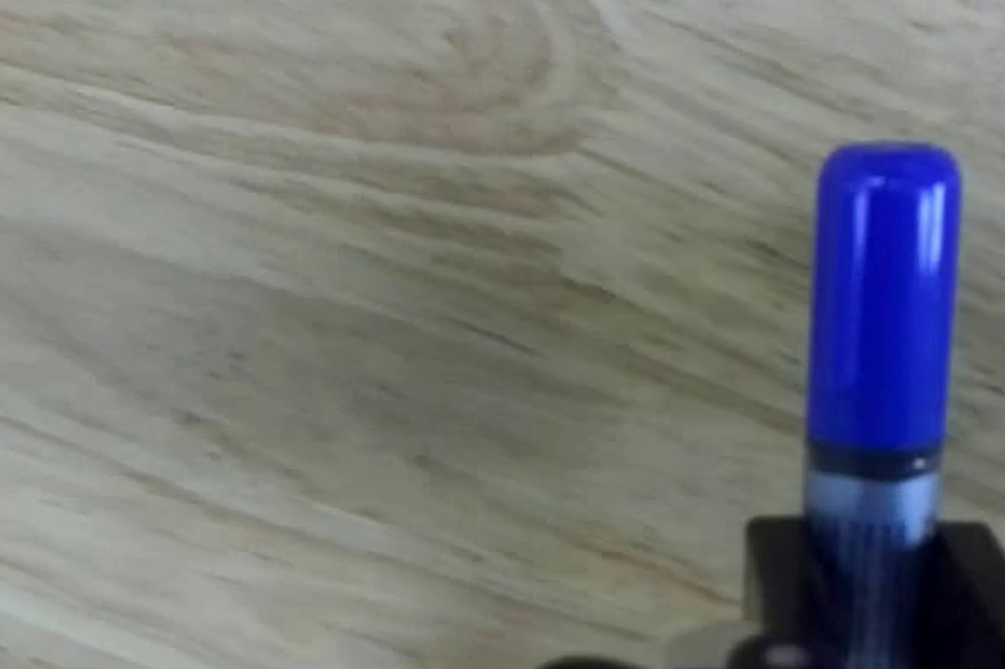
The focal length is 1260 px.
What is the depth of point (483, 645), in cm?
24.2
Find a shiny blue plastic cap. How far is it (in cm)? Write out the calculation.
Position in the image: (885, 250)
Edge pixels: (876, 450), (891, 143)
Apparent size = √((891 − 876)² + (450 − 143)²) = 307 px
Real size ≈ 3.8 cm
Distance = focal length × real size ÷ apparent size = 1260 × 3.8 ÷ 307 = 15.6 cm
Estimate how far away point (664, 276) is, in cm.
22.0
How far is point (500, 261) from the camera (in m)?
0.22
